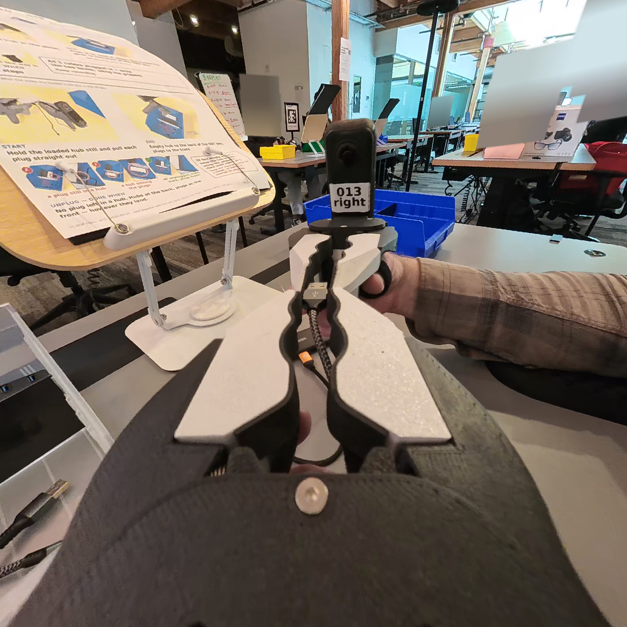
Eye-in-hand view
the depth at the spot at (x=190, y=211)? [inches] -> 12.0 inches
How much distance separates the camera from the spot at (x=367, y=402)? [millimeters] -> 71 millimeters
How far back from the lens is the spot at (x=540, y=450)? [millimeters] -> 242 millimeters
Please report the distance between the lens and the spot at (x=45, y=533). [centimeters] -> 20.7 centimeters
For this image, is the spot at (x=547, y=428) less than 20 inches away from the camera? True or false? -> True
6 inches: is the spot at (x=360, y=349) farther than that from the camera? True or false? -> False
